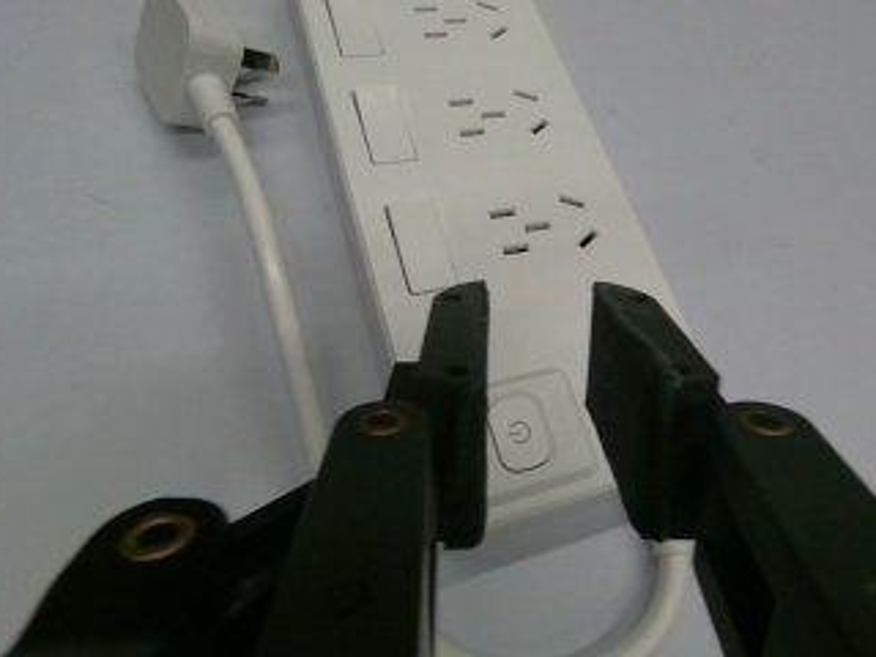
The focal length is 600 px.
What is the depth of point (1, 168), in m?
0.176
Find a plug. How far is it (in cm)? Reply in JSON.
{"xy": [192, 56], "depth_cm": 16.9}
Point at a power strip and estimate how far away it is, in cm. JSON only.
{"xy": [488, 198], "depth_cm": 17.7}
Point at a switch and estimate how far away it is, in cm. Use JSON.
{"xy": [521, 431], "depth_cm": 14.5}
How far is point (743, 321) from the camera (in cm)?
20.7
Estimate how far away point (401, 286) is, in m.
0.159
